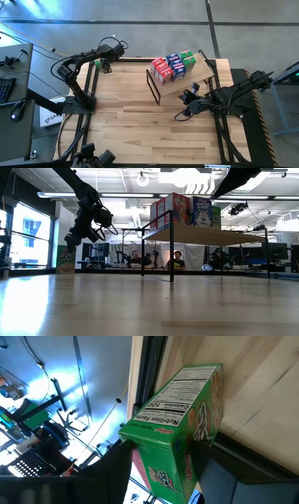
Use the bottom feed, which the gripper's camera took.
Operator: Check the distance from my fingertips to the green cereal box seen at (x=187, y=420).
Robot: About 2.8cm.
